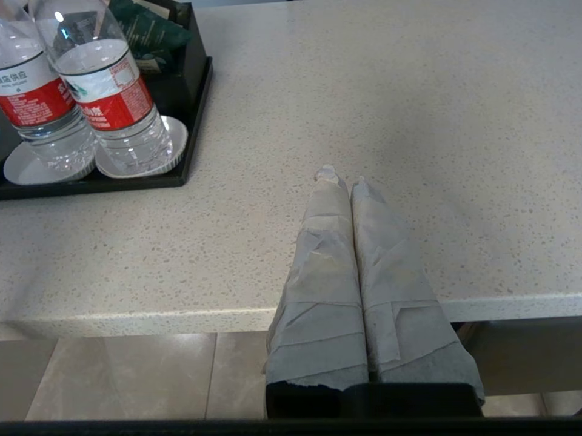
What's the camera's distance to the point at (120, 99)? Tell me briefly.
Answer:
The point at (120, 99) has a depth from the camera of 14 inches.
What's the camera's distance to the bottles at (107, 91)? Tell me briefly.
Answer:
The bottles at (107, 91) has a depth from the camera of 13 inches.
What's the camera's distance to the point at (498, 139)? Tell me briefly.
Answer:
The point at (498, 139) has a depth from the camera of 15 inches.
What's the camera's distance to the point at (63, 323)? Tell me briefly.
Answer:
The point at (63, 323) has a depth from the camera of 12 inches.
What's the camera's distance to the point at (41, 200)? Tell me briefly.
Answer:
The point at (41, 200) has a depth from the camera of 14 inches.
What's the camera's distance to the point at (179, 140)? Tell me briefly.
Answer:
The point at (179, 140) has a depth from the camera of 16 inches.
